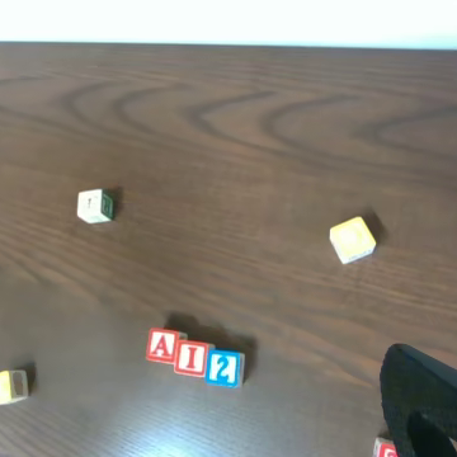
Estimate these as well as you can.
**Question:** If I want a cropped picture showing the red-bordered white cube located at <192, 349> without the yellow cube located at <352, 240>, should I cut from the left or right side?
**Answer:** Right

**Question:** Which direction would be a mistaken instruction for sliding from the red-bordered white cube located at <192, 349> over to the yellow cube located at <352, 240> in this image, right or left?
**Answer:** Left

**Question:** If the screen darkens row by row starting at the top, which of the yellow cube located at <352, 240> or the red-bordered white cube located at <192, 349> goes dark first?
**Answer:** The yellow cube

